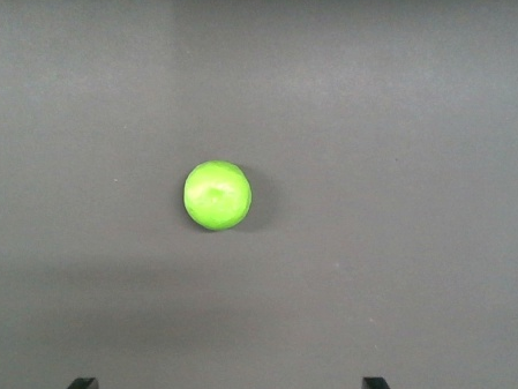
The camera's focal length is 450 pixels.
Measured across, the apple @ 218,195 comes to 7.7 cm.
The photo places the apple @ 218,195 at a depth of 47.8 cm.
